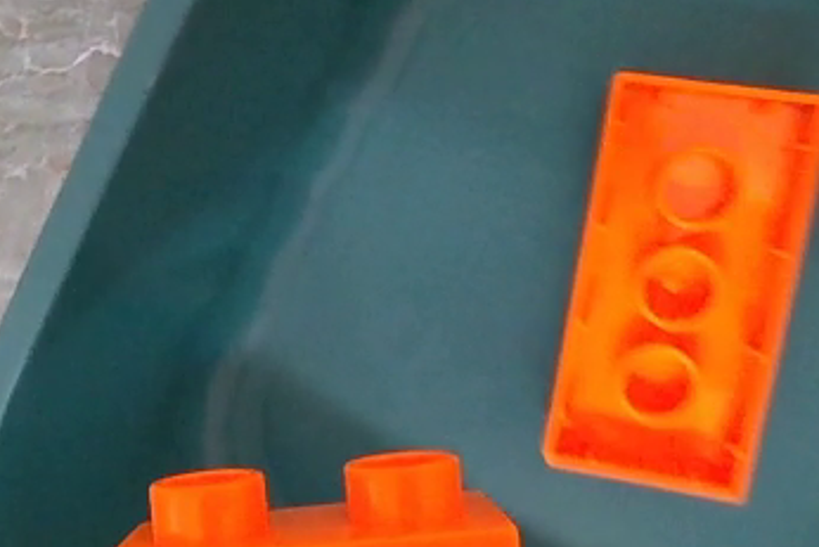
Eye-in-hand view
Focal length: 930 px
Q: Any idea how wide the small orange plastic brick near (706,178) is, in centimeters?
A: 3.2cm.
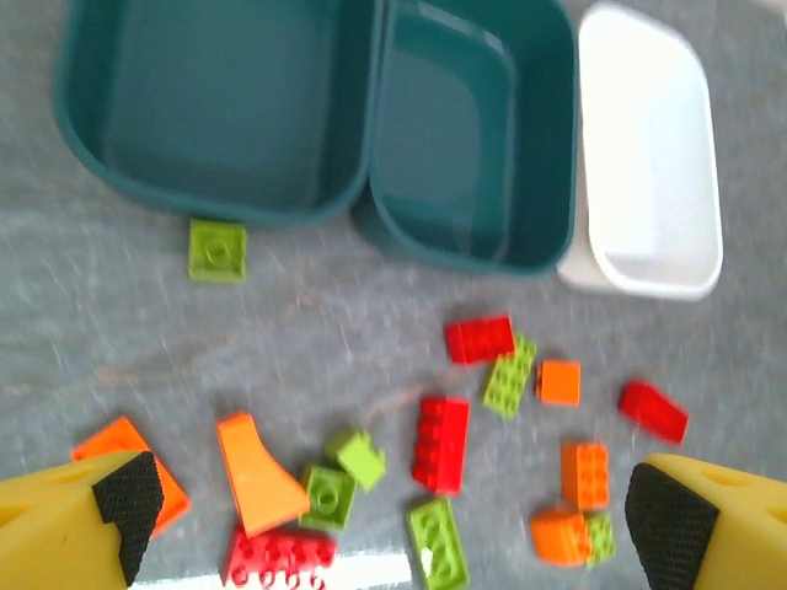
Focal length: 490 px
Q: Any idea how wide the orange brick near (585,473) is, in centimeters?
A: 3.7cm.
